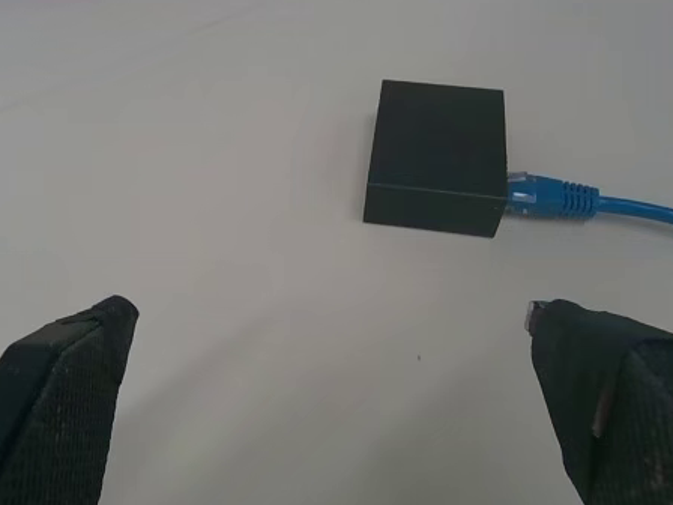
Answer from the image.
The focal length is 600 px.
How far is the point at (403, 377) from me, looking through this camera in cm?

About 16.1 cm

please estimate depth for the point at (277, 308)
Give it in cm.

About 18.1 cm

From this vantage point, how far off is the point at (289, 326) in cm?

About 17.6 cm

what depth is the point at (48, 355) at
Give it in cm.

About 6.9 cm

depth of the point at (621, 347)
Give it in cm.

About 7.6 cm

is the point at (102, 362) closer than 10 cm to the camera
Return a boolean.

True

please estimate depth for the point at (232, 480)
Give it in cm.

About 13.6 cm

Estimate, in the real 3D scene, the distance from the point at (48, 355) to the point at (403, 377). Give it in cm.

About 10.8 cm

